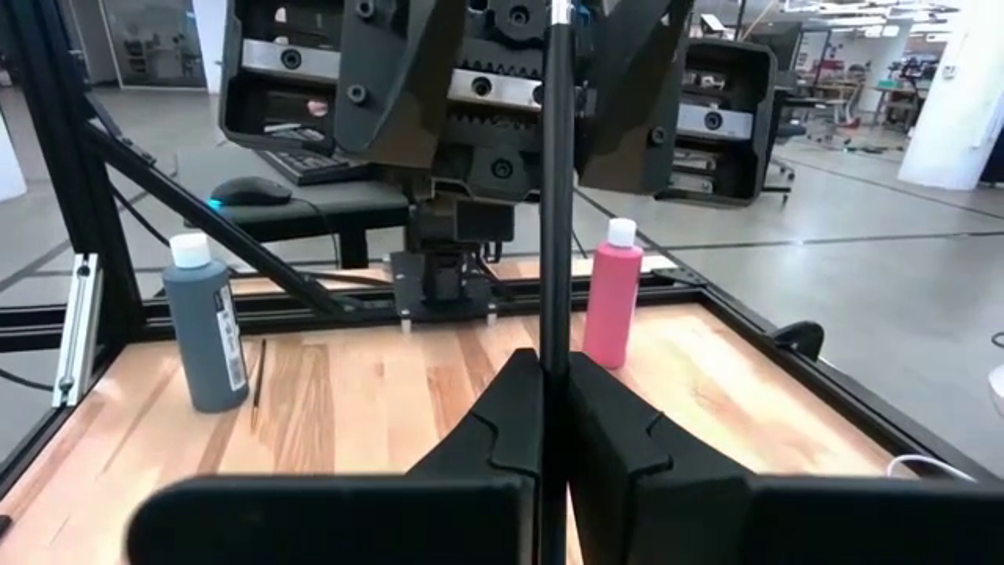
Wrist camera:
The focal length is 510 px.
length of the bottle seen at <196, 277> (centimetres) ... 16.5
